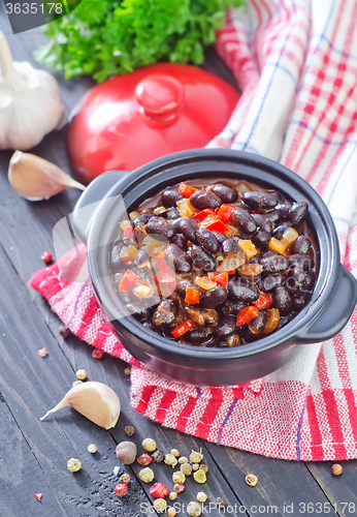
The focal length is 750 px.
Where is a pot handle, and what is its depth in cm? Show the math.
Position in the image: (93, 201)
Opposite edges: (74, 231), (112, 171)
Size in the image = √((112 − 74)² + (231 − 171)²) = 71 px
True size ≈ 3.3 cm
Depth = focal length × true size / size in the image = 750 × 3.3 / 71 = 34.9 cm
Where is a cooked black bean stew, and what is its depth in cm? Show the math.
Position in the image: (215, 263)
Opposite edges: (111, 269), (318, 256)
Size in the image = √((318 − 111)² + (269 − 256)²) = 207 px
True size ≈ 8.7 cm
Depth = focal length × true size / size in the image = 750 × 8.7 / 207 = 31.5 cm
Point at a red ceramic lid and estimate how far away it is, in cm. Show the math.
Position in the image: (148, 117)
Opposite edges: (67, 146), (232, 88)
Size in the image = √((232 − 67)² + (146 − 88)²) = 175 px
True size ≈ 9.5 cm
Depth = focal length × true size / size in the image = 750 × 9.5 / 175 = 40.7 cm
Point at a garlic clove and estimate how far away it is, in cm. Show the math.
Position in the image: (92, 403)
Opposite edges: (63, 398), (120, 408)
Size in the image = √((120 − 63)² + (408 − 398)²) = 58 px
True size ≈ 2.7 cm
Depth = focal length × true size / size in the image = 750 × 2.7 / 58 = 34.9 cm
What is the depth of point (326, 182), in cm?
40.1
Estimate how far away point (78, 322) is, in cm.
36.8
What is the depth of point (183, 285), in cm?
30.9
